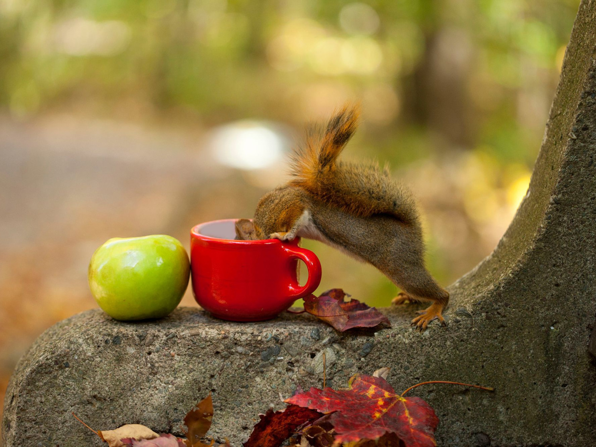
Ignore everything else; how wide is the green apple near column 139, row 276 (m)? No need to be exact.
Something like 0.07 metres.
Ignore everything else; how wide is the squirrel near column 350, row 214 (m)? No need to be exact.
Something like 0.08 metres.
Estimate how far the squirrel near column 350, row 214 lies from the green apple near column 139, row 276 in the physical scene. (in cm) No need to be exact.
It comes to 18 centimetres.
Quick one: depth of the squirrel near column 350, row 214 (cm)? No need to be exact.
I'd estimate 69 centimetres.
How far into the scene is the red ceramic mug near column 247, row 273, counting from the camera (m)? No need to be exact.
I'd say 0.63 metres.
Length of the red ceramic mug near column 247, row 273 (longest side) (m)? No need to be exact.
Maybe 0.09 metres.
